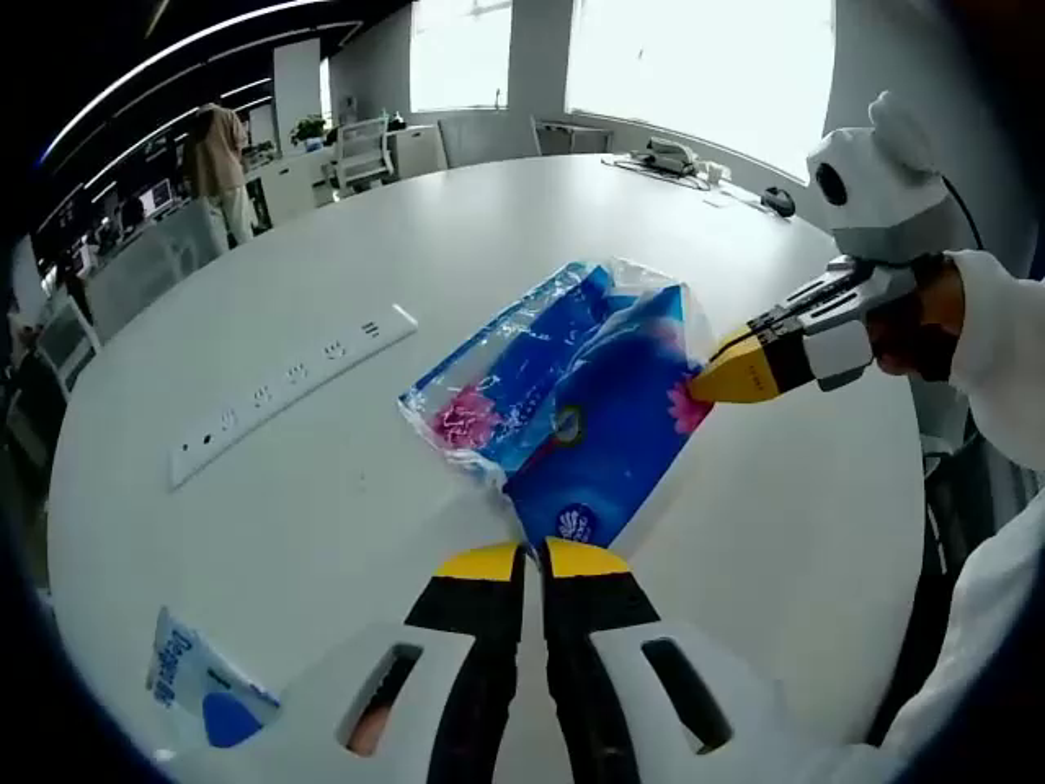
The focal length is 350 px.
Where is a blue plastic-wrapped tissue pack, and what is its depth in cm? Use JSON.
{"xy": [560, 404], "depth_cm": 13.7}
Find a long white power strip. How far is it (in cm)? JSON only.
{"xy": [368, 335], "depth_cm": 30.0}
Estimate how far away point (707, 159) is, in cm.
152.8
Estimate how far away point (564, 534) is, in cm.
12.3
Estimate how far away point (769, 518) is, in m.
0.19
